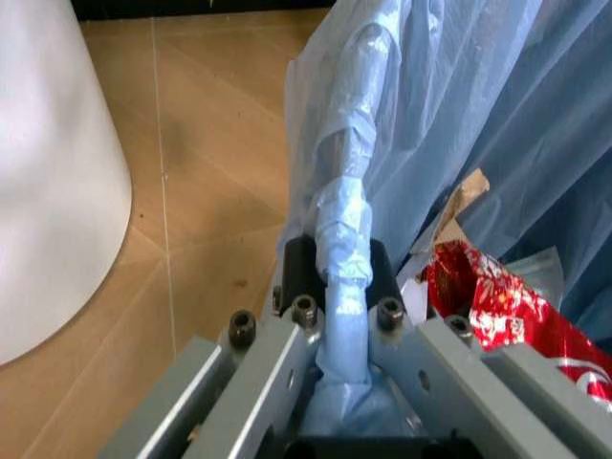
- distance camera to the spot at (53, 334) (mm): 402
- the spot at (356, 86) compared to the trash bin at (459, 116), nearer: spot at (356, 86)
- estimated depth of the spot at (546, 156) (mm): 181
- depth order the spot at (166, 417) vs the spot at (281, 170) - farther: spot at (281, 170)
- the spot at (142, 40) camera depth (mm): 641
